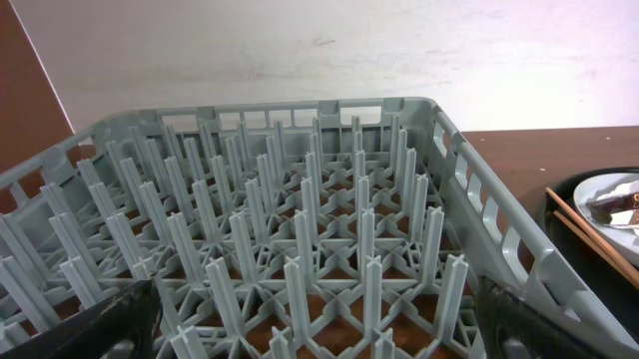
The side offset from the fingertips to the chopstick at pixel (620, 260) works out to 0.27 meters to the right.
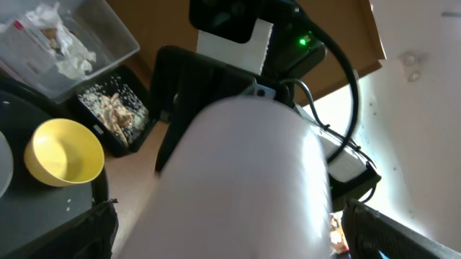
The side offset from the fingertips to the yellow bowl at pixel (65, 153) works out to 0.30 meters to the left.
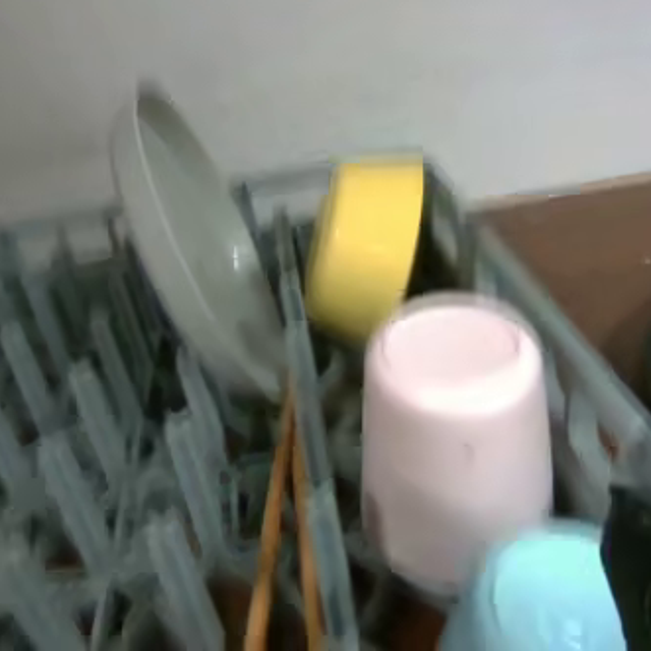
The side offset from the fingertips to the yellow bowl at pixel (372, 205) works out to 0.04 meters to the right.
